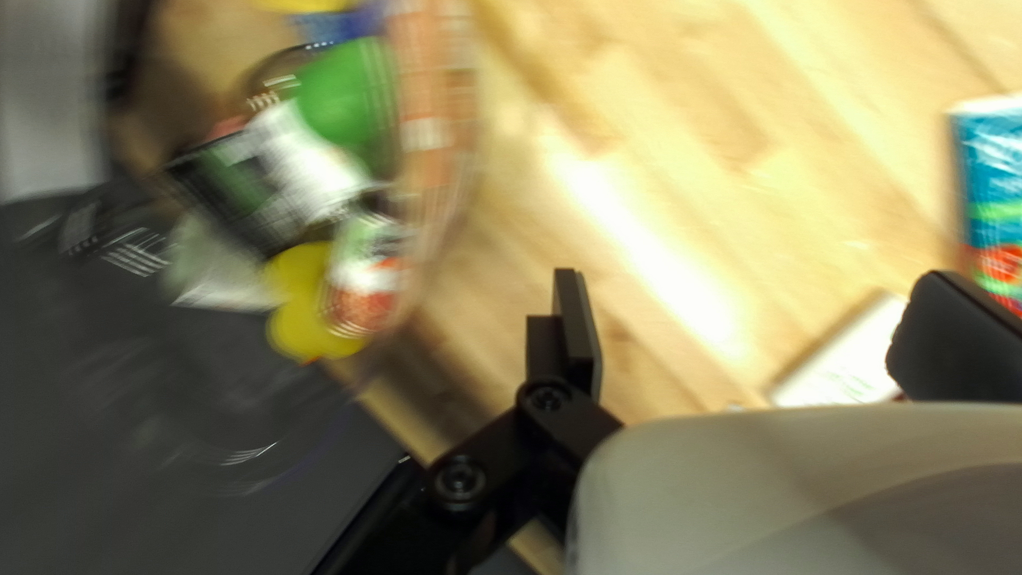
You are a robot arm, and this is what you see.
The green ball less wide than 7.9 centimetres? Yes
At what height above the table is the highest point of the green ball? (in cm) 14.7
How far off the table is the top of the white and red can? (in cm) 18.0
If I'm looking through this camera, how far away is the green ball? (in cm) 32.7
